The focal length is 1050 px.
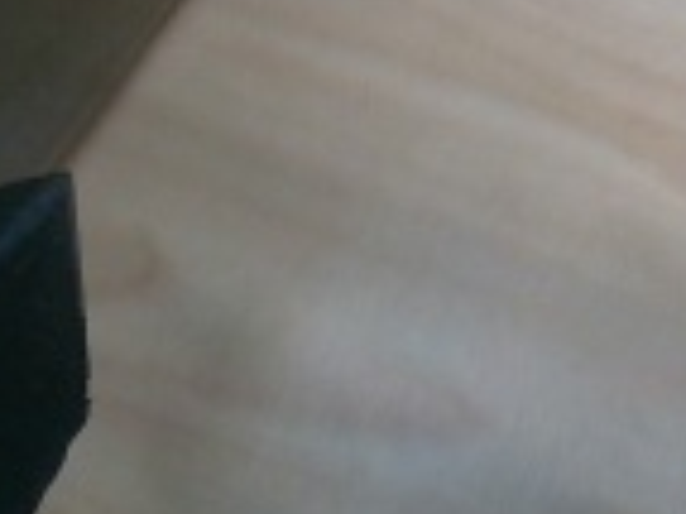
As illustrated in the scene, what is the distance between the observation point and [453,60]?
171 mm

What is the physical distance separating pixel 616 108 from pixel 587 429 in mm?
55

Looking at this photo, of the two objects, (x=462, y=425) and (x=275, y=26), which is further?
(x=275, y=26)

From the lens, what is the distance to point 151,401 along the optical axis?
0.464 ft

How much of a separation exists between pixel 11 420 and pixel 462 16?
118 millimetres

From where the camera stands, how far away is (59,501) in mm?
135

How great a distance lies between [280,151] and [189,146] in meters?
0.014

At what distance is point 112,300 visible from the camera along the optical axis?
150mm

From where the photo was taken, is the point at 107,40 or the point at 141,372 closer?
the point at 141,372

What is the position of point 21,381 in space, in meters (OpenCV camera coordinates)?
(-0.025, 0.010, 0.083)

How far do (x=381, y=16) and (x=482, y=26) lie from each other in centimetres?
1.7

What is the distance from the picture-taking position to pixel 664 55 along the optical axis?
17.0 centimetres

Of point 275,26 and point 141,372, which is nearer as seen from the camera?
point 141,372

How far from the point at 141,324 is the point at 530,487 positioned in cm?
5.7

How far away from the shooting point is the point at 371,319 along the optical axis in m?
0.146

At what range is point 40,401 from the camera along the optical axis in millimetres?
87

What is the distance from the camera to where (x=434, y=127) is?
164mm

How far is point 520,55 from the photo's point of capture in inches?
6.75

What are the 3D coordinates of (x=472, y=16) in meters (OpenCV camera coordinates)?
(0.022, -0.041, 0.176)

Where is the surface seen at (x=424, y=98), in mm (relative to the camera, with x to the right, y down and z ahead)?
(13, -26, 167)
